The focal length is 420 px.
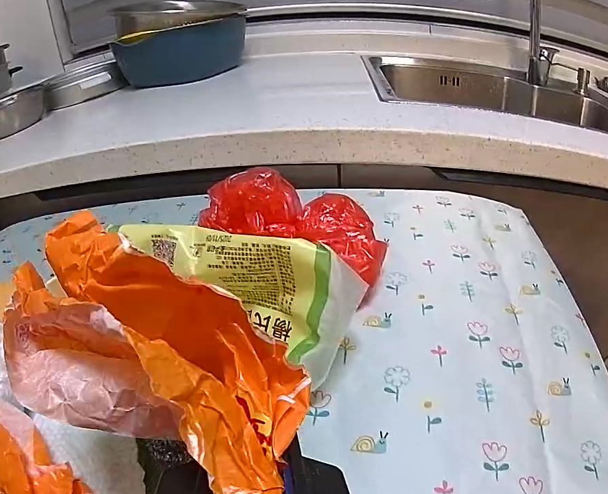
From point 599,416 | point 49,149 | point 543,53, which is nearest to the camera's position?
point 599,416

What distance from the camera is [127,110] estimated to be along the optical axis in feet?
2.029

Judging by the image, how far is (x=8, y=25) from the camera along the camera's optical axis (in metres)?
0.846

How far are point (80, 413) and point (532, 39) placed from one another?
3.211 feet

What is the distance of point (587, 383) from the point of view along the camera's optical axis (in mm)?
232

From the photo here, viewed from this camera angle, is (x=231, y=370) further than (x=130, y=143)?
No

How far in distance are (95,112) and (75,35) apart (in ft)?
1.676

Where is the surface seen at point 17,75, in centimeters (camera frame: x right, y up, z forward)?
(-76.2, 52.8, 92.6)

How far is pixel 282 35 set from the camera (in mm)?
892

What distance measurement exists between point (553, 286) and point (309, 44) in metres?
0.784

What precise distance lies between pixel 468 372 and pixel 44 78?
46.96 inches

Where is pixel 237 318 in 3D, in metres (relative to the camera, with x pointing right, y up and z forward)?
(-0.016, -0.017, 0.101)

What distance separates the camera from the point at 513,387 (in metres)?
0.236

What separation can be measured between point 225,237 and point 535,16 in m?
0.864

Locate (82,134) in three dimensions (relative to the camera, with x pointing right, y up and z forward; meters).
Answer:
(-0.312, 0.176, 0.545)

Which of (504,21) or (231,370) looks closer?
(231,370)

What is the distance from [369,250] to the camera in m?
0.297

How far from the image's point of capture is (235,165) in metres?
0.471

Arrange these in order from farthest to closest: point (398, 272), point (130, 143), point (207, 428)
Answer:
point (130, 143), point (398, 272), point (207, 428)

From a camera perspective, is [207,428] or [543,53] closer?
[207,428]

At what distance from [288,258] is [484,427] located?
0.148 m

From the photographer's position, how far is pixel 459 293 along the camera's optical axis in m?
0.313

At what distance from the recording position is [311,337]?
22.7 centimetres
